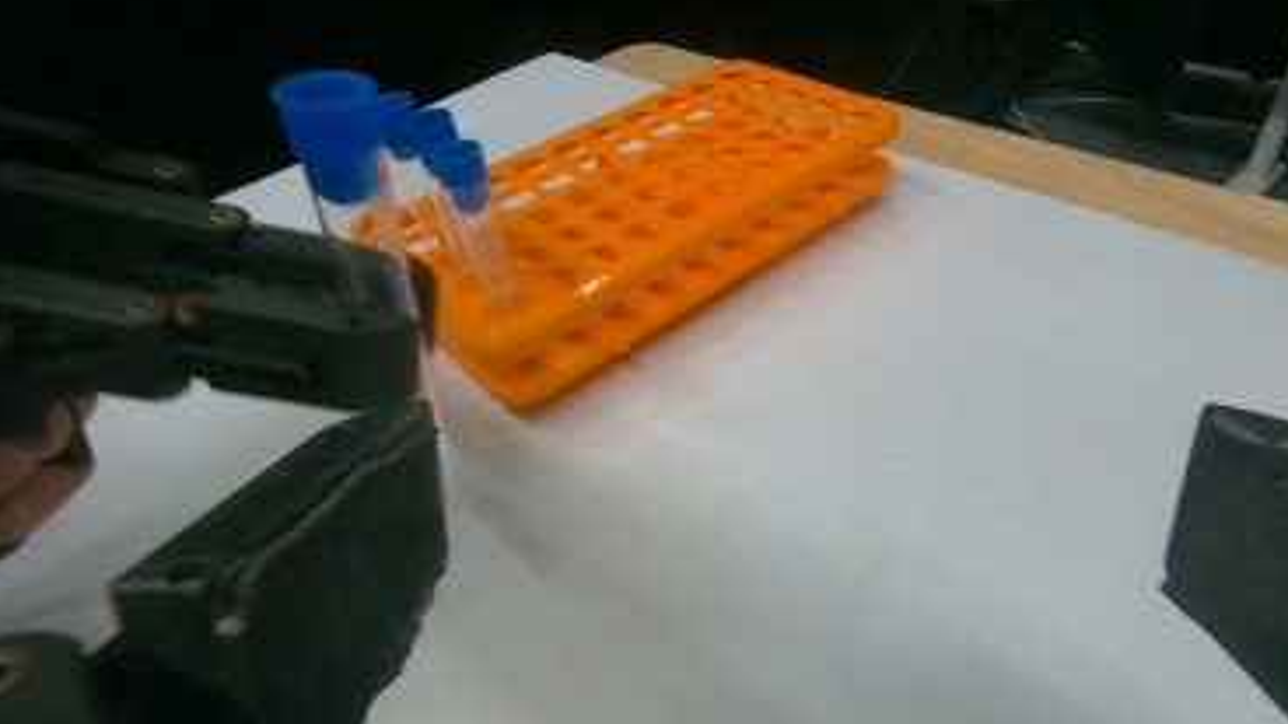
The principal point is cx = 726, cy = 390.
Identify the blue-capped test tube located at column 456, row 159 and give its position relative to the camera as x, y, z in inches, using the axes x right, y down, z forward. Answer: (-3.4, -2.9, 9.4)
